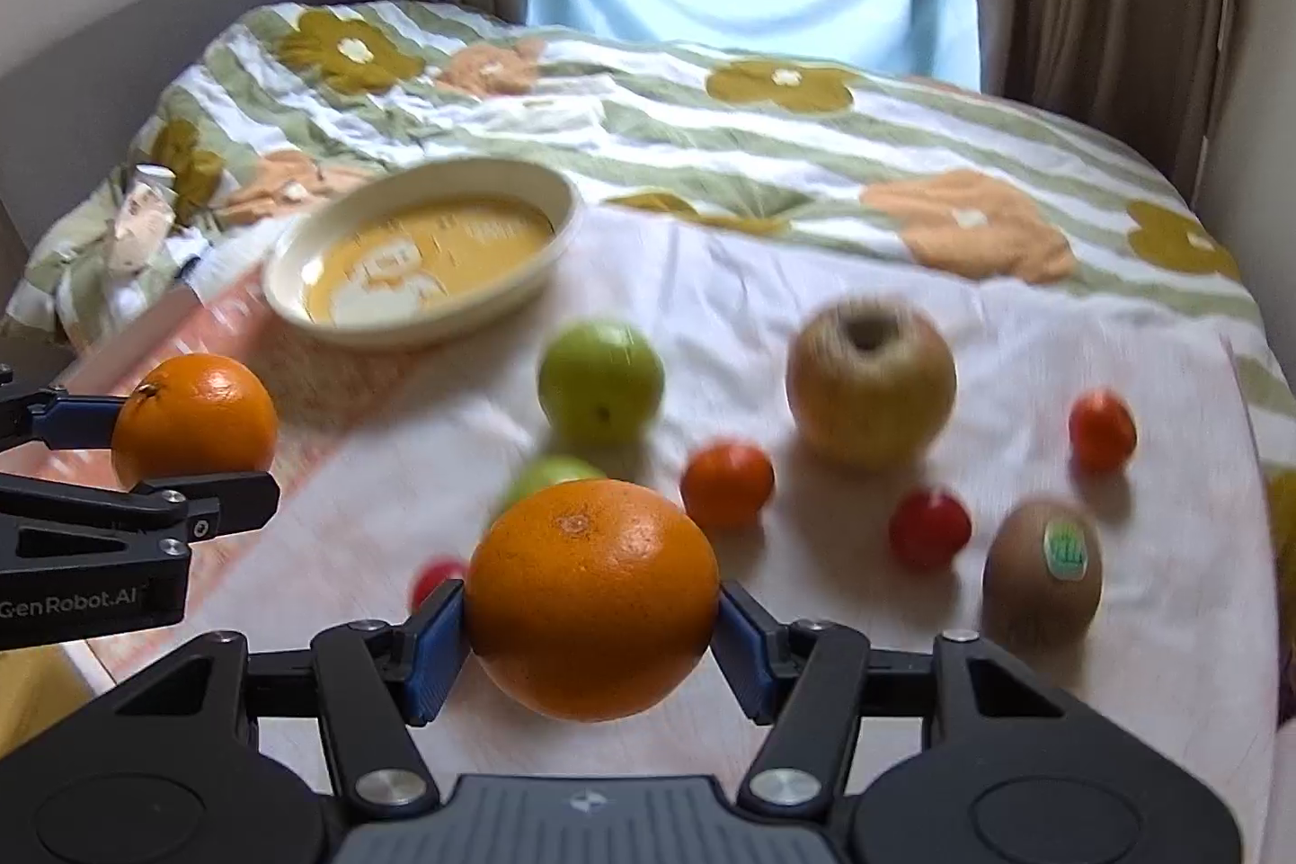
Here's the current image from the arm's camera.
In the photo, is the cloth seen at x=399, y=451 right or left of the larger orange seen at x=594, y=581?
Left
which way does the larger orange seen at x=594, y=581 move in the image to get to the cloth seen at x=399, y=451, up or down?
Up
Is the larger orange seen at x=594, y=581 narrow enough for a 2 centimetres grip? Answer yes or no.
No
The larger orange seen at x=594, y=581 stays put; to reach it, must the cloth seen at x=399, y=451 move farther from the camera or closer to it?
Closer
